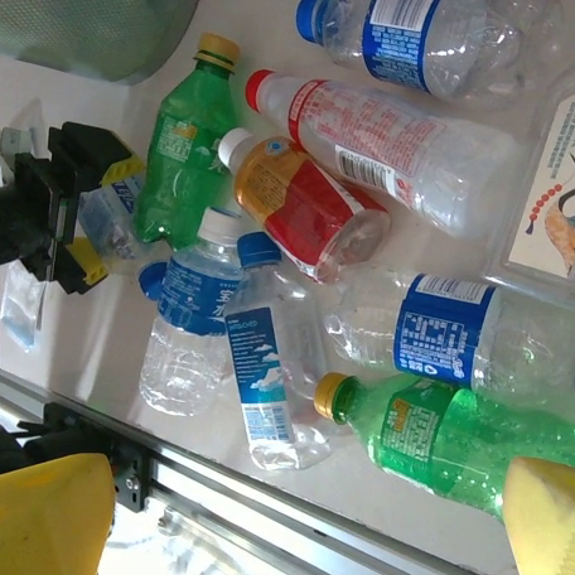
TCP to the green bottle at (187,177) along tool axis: 30 centimeters.
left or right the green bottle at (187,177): Left.
